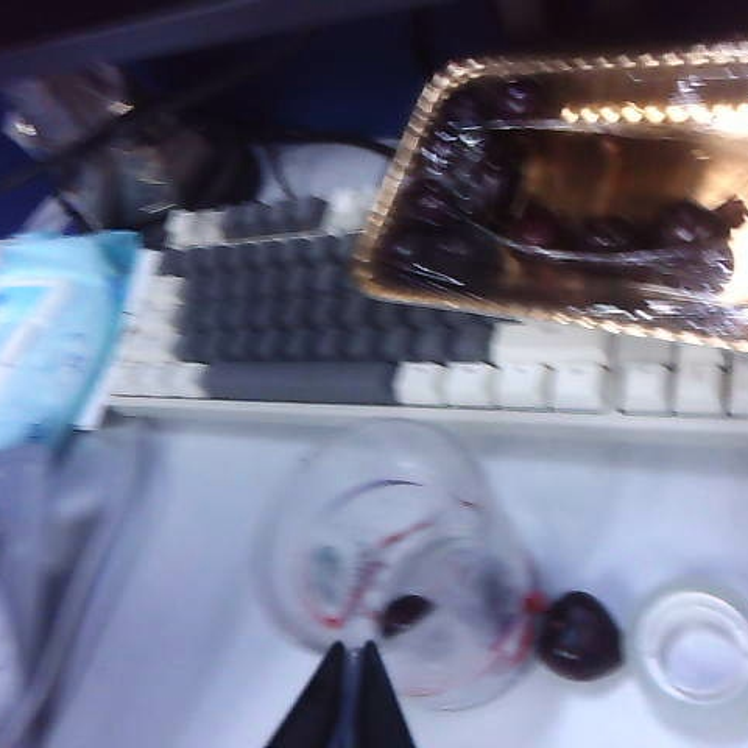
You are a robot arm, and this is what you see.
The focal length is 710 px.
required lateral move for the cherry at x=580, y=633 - Right
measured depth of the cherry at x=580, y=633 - 0.248 m
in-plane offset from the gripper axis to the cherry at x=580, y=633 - 0.063 m right, 0.126 m down
